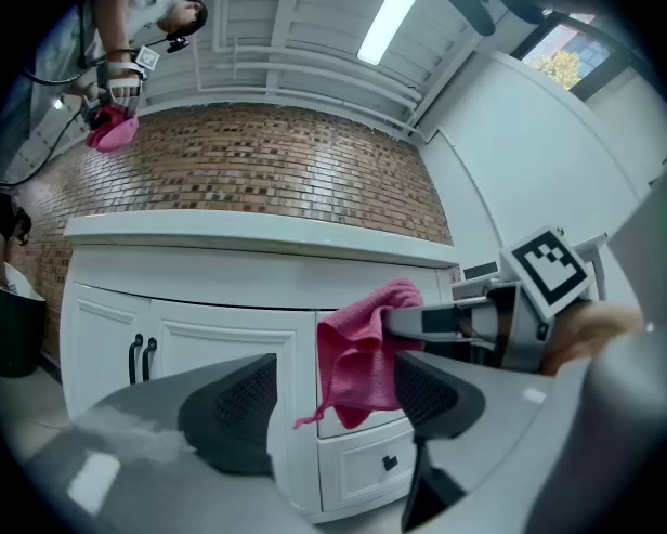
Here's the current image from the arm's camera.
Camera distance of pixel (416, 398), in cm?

Around 6 cm.

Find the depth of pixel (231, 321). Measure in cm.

Around 22 cm.

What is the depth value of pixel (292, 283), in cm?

Around 26 cm.

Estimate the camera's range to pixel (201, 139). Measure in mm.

Around 754 mm.

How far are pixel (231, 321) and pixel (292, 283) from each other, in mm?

Around 115 mm.

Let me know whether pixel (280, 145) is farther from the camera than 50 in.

No.

